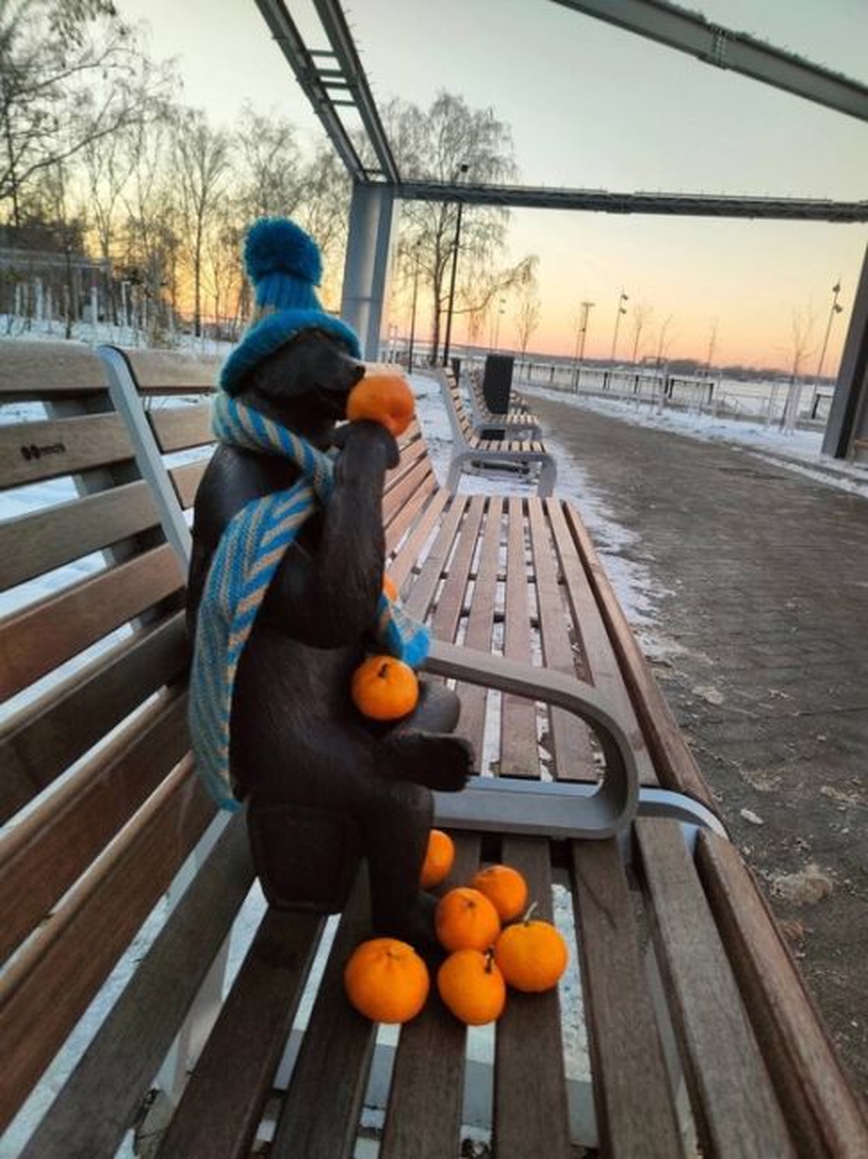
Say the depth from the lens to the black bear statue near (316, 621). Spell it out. sixty-nine centimetres
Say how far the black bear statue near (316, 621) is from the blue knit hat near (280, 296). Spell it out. thirty-one centimetres
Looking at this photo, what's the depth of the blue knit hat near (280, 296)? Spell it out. seventy-seven centimetres
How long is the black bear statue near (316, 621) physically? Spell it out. sixty-four centimetres
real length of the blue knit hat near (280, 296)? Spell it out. seventeen centimetres
